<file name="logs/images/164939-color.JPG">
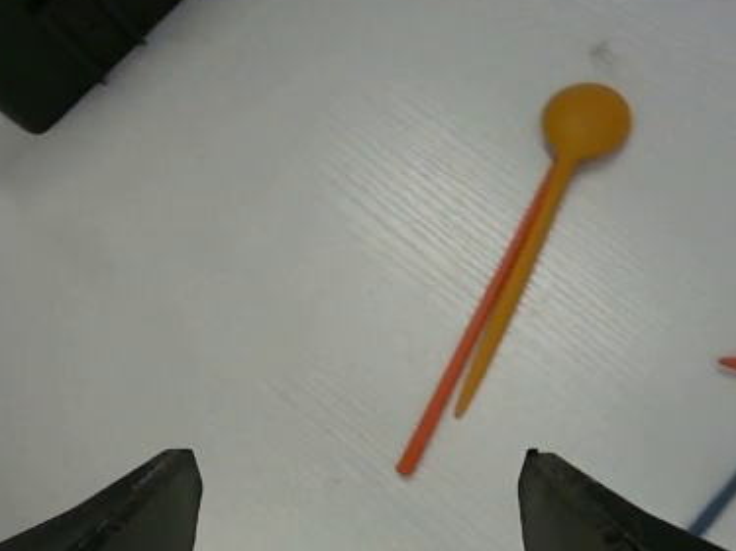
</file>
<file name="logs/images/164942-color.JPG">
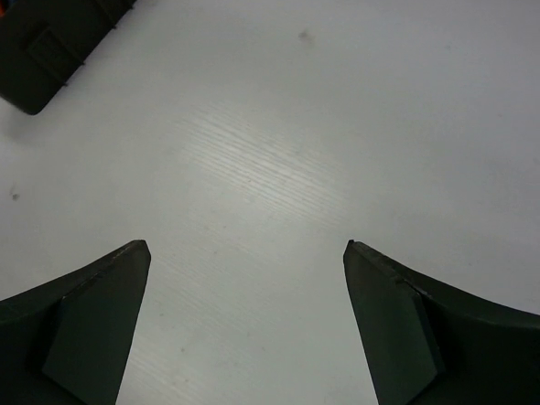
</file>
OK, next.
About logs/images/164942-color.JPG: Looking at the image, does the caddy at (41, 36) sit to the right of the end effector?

no

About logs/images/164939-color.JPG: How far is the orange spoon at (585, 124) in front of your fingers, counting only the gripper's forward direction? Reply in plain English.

The along-axis distance from the fingertips to the orange spoon at (585, 124) works out to 24.2 centimetres.

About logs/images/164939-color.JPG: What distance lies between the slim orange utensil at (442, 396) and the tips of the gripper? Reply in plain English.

Measured at the fingertips, my distance to the slim orange utensil at (442, 396) is 21.1 centimetres.

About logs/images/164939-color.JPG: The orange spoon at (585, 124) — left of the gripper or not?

no

